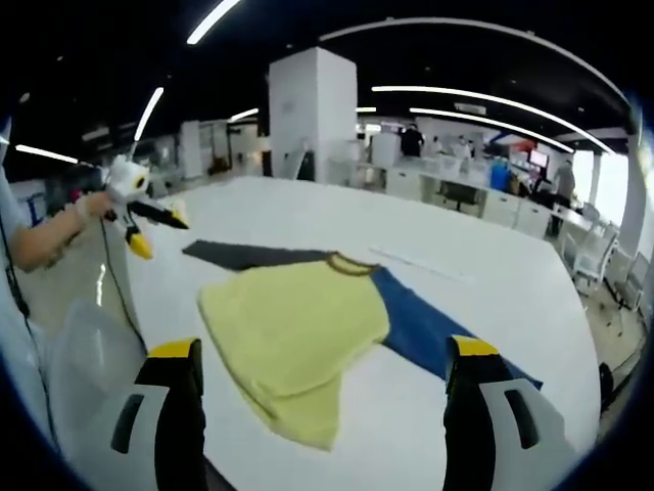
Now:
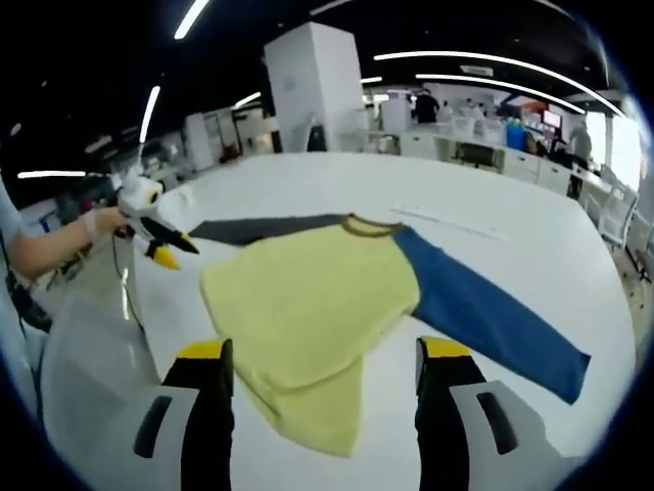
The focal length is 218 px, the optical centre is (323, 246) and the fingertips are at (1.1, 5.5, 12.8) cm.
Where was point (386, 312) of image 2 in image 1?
[361, 340]
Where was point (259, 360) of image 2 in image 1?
[256, 372]
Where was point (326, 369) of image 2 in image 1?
[312, 382]
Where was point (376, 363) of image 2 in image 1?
[352, 380]
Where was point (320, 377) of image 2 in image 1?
[307, 388]
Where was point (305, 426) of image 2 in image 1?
[294, 425]
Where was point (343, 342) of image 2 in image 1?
[326, 361]
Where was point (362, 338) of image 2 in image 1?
[341, 359]
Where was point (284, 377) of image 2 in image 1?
[278, 387]
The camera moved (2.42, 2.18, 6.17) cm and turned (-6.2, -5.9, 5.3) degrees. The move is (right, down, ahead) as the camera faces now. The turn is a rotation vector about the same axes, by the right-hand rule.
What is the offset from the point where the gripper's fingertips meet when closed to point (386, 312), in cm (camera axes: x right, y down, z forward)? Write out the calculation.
Same point in image 1: (361, 340)
Lens distortion: small
Corrected for the turn = (361, 340) rotated by (6.2, 5.9, -5.3) degrees = (390, 310)
Shift in x = 390 - 386 = 4 px, too small to triangulate
Depth by eye ≈ 25.3 cm
Right of the camera ≈ 7.9 cm
Down from the camera ≈ 8.1 cm
Offset = (right, down, depth) - fingertips = (7.9, 8.1, 25.3) - (1.1, 5.5, 12.8) = (6.8, 2.6, 12.5) cm
Between the fingers? no
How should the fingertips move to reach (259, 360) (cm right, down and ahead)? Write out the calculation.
Same point in image 1: (256, 372)
Lens distortion: noticeable, but triangulation still works here
Corrected for the turn = (256, 372) rotated by (6.2, 5.9, -5.3) degrees = (293, 344)
Shift in x = 293 - 259 = 34 px
Pixels from centre = 293 - 323 = -30 px
Depth = (focal length × move right - pixels from centre × move ahead) / shift = (218 × 2.42 - (-30) × 6.17) / 34 = (527.56 - (-185.1)) / 34 = 712.66 / 34 = 21.0 cm
Right of the camera ≈ -7.1 cm
Down from the camera ≈ 12.6 cm
Offset = (right, down, depth) - fingertips = (-7.1, 12.6, 21.0) - (1.1, 5.5, 12.8) = (-8.2, 7.1, 8.2) cm
Between the fingers? no
